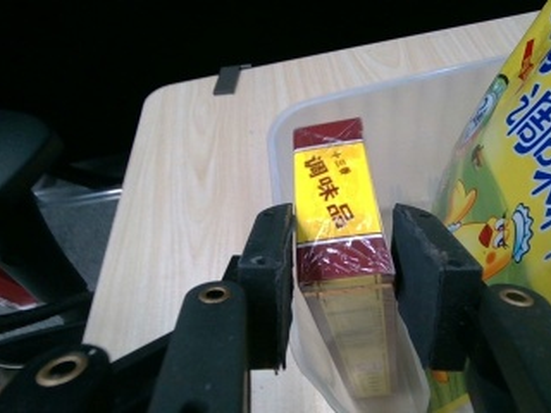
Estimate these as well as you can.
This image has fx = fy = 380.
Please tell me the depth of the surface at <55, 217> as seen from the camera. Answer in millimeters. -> 1272 mm.
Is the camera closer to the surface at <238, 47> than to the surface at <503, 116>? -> No.
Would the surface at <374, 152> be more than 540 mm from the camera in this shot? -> No.
